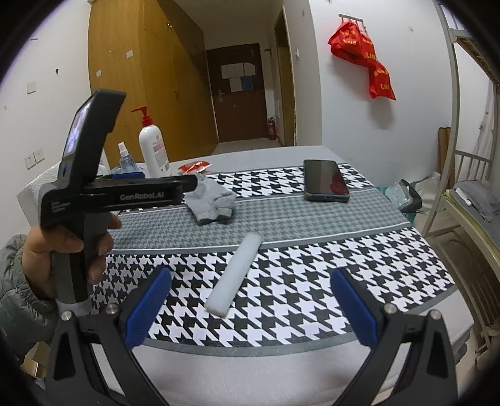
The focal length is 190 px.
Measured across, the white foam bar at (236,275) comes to 2.2 cm.
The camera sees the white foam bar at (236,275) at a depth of 18.7 cm.
